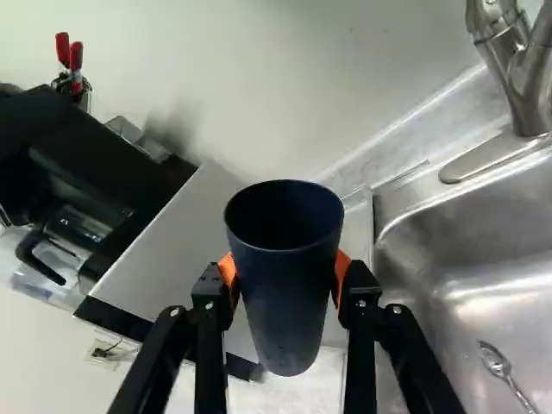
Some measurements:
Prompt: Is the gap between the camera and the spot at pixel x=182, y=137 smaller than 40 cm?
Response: no

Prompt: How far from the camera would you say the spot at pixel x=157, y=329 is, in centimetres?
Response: 11.0 cm

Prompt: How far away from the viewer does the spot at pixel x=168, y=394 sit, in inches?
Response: 3.9 in

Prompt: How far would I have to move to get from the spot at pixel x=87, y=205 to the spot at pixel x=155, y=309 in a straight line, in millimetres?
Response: 243 mm

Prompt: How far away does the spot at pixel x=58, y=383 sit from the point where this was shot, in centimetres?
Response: 65.6 cm

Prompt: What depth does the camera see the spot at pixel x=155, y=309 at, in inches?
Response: 12.2 in

